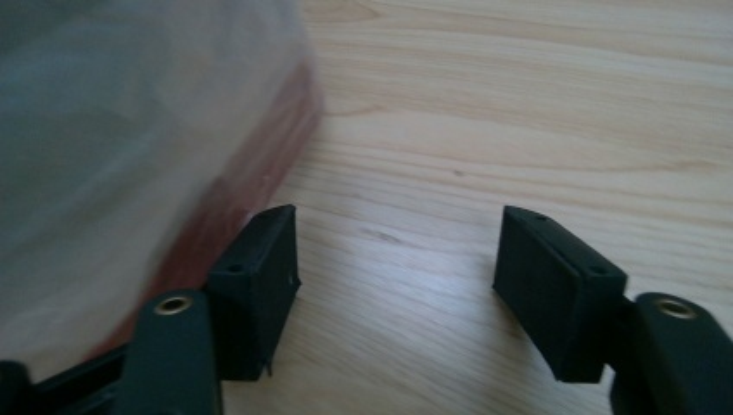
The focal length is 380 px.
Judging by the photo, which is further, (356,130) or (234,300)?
(356,130)

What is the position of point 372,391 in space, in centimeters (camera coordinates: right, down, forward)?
(0.2, 4.8, 9.7)

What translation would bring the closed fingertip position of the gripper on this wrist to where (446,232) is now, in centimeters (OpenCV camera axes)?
(1.7, 0.1, 0.7)

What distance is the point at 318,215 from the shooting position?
0.414 ft

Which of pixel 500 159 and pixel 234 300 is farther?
pixel 500 159

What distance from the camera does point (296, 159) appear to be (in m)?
0.140

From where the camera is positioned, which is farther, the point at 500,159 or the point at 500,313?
the point at 500,159

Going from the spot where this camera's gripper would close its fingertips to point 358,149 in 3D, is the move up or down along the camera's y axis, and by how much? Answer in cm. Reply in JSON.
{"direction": "up", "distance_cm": 2.8}

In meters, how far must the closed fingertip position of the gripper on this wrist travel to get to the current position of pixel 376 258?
0.012

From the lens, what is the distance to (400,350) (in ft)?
0.334

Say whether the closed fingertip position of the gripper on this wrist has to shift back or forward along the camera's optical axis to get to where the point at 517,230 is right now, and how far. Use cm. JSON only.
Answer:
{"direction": "back", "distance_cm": 3.0}

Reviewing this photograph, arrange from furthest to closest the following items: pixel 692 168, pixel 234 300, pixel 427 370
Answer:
1. pixel 692 168
2. pixel 427 370
3. pixel 234 300

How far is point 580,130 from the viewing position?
0.446 ft

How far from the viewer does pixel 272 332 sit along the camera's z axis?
74 millimetres

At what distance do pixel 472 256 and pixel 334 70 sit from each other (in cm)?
10.2

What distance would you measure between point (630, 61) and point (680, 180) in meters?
0.060

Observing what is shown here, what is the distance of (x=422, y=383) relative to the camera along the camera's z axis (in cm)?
9.7

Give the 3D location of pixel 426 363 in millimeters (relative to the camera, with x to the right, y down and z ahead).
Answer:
(16, 42, 99)

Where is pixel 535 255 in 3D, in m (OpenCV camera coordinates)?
(0.034, 0.010, 0.076)

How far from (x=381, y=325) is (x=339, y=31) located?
139 millimetres

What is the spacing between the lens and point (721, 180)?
121 millimetres

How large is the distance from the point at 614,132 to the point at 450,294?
0.088 metres

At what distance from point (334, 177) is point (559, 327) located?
8.7 cm

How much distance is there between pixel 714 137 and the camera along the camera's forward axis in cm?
13.0

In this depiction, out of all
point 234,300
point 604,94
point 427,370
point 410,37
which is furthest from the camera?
point 410,37

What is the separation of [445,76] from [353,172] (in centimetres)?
6.0

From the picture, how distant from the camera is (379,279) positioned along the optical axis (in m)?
0.113
